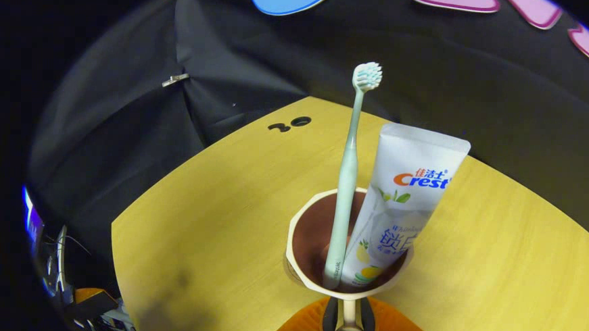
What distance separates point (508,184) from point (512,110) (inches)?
Approx. 6.3 in.
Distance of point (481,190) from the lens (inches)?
Approx. 10.1 in.
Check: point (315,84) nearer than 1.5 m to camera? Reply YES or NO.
YES.
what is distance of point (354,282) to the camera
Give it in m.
Approx. 0.109 m.
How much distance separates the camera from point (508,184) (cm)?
Approx. 24.5 cm.
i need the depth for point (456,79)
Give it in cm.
Approx. 25.7 cm.
